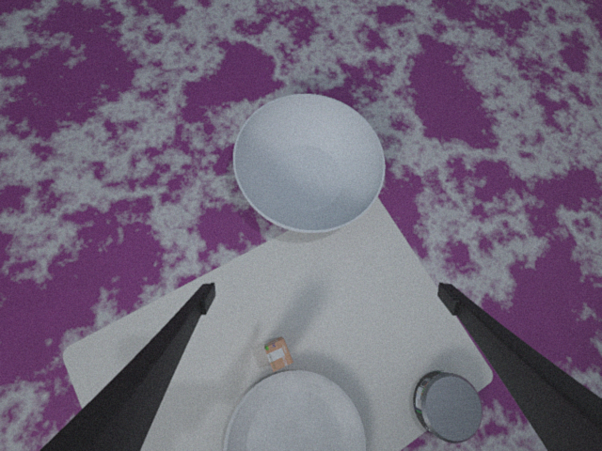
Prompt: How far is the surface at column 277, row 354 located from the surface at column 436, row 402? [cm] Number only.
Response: 22.6

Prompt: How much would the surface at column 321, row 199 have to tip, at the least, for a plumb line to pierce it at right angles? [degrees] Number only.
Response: 0

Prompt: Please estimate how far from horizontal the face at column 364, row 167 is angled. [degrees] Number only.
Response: 50

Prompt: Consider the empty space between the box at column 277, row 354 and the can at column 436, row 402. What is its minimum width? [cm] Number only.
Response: 18.2

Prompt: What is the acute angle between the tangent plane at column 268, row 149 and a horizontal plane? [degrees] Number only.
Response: 40

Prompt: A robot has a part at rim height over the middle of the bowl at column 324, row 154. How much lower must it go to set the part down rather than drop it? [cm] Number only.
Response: 6.5

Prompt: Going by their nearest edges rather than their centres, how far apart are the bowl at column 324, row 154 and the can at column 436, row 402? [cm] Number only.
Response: 23.8

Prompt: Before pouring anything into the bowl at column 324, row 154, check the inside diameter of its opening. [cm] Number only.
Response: 21.7

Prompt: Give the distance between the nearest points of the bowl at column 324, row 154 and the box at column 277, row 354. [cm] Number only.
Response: 14.0

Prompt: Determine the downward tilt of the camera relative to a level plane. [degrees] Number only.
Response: 73

